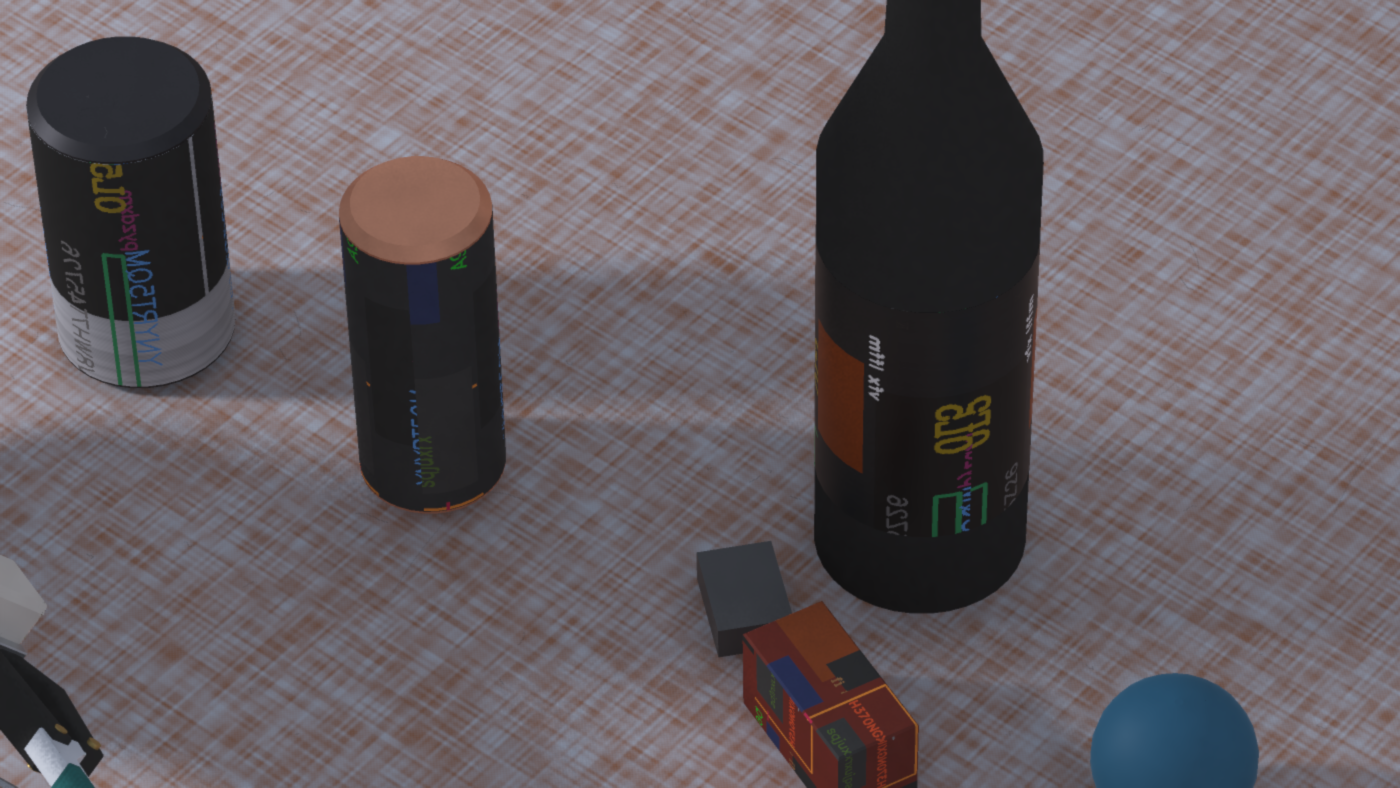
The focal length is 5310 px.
Depth estimate for the box at (827, 704), please. A rough figure will do. Tell me briefly.
Answer: 1.8 metres.
Estimate the distance between the camera and the spot at (70, 573). A rough figure will do. Tell me briefly.
Answer: Close to 1.9 metres.
Measure how far the spot at (390, 290) and the can at (132, 211) are from each other. A rough figure will do. Tell me briefly.
Answer: ~0.1 metres
I want to know how far the can at (132, 211) is from the camera. A rough figure will do. Tell me briefly.
Answer: Roughly 1.9 metres.
Depth reading at the spot at (106, 292)? A rough figure will do. Answer in a sentence.
Answer: I'd estimate 1.9 metres.
What's the distance from my viewpoint to the block at (740, 592)? A rough figure will do. Tell me briefly.
Answer: Approximately 1.9 metres.
